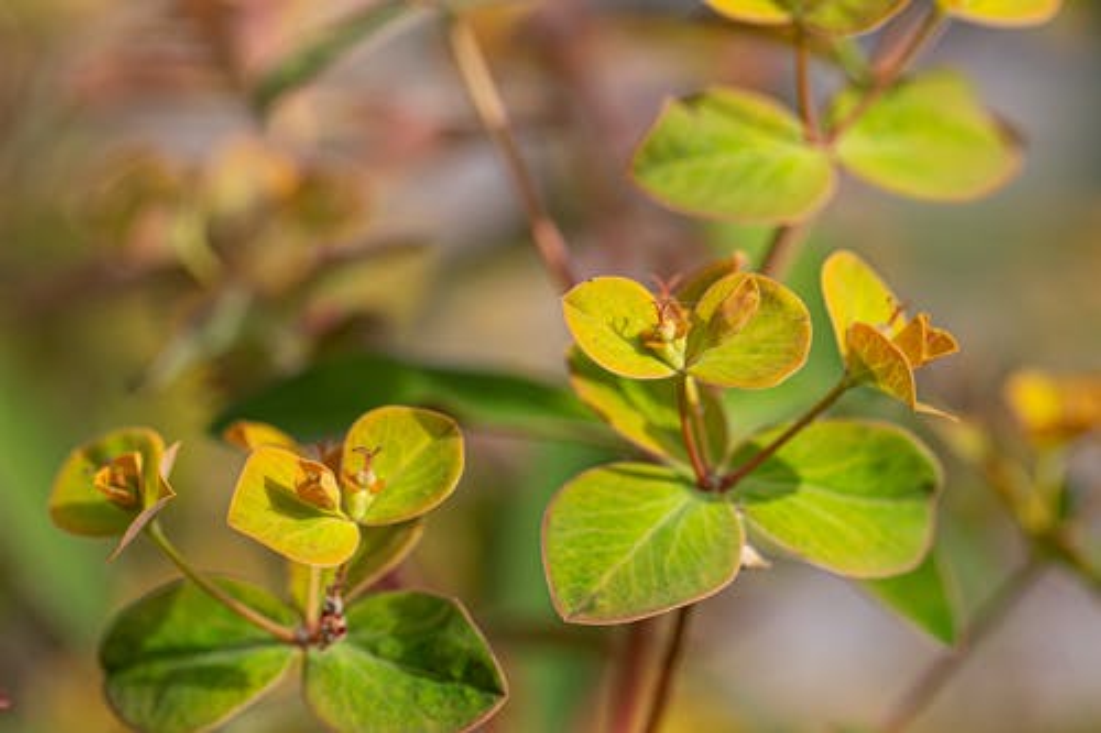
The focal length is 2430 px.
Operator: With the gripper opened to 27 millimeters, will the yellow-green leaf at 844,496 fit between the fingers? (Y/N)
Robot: Y
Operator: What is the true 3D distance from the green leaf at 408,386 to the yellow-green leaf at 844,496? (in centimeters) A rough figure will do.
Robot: 5 centimeters
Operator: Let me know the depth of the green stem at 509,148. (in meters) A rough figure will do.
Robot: 0.23 meters
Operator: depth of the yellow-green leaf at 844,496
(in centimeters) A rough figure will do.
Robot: 18 centimeters
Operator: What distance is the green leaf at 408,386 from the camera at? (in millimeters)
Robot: 219 millimeters
